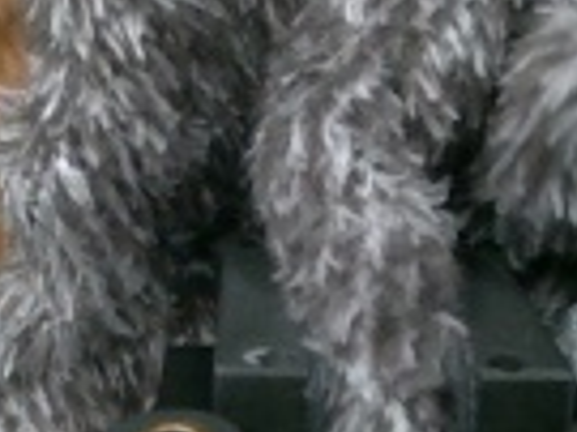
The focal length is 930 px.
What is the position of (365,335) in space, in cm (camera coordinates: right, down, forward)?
(0.6, 1.0, 7.6)

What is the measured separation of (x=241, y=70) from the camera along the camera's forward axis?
93 mm

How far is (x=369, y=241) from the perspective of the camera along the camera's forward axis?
0.079m

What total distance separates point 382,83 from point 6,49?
76mm

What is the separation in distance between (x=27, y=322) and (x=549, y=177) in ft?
0.169

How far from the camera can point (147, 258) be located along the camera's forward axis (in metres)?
0.092

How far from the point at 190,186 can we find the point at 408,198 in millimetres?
23

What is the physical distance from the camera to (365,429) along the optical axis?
0.073 m

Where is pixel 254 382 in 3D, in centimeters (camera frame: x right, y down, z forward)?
(-0.3, 1.3, 7.5)

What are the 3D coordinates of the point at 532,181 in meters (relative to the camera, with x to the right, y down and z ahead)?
(0.023, -0.003, 0.089)

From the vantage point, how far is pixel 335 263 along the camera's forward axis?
0.080m

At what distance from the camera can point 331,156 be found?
3.30 inches

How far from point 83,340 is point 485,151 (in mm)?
43

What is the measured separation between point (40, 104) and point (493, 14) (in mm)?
44

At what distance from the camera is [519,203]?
0.294 ft

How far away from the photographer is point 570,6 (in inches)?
3.55

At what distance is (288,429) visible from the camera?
0.247 ft
